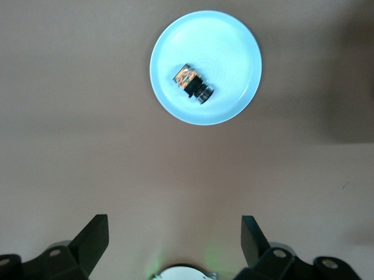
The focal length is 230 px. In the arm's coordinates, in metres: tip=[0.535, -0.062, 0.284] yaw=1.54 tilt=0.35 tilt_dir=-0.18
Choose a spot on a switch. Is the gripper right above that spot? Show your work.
Switch: pixel (192, 84)
Spot straight below the gripper: (190, 110)
Offset right in the picture ≈ 0.005 m
Offset up in the picture ≈ 0.053 m
Picture right, in the arm's axes = (cos(yaw), sin(yaw)) = (cos(1.54), sin(1.54)) = (0.031, 1.000)
Picture up, in the arm's axes = (-sin(yaw), cos(yaw)) = (-1.000, 0.031)
Move = offset right · picture right + offset up · picture up = 0.005 · (0.031, 1.000) + 0.053 · (-1.000, 0.031) = (-0.053, 0.007) m
New position = tip + move = (0.535, -0.062) + (-0.053, 0.007) = (0.482, -0.055) m
Distance to move = √((-0.053)² + 0.007²) = 0.053 m
Lined up (within 0.02 m)? 0.053 ≥ 0.02, so no
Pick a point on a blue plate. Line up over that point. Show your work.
Blue plate: pixel (233, 52)
Spot straight below the gripper: (190, 110)
Offset right in the picture ≈ 0.072 m
Offset up in the picture ≈ 0.101 m
Picture right, in the arm's axes = (cos(yaw), sin(yaw)) = (cos(1.54), sin(1.54)) = (0.031, 1.000)
Picture up, in the arm's axes = (-sin(yaw), cos(yaw)) = (-1.000, 0.031)
Move = offset right · picture right + offset up · picture up = 0.072 · (0.031, 1.000) + 0.101 · (-1.000, 0.031) = (-0.099, 0.075) m
New position = tip + move = (0.535, -0.062) + (-0.099, 0.075) = (0.436, 0.013) m
Distance to move = √((-0.099)² + 0.075²) = 0.124 m
Lined up to begin with (within 0.02 m)? 0.124 ≥ 0.02, so no
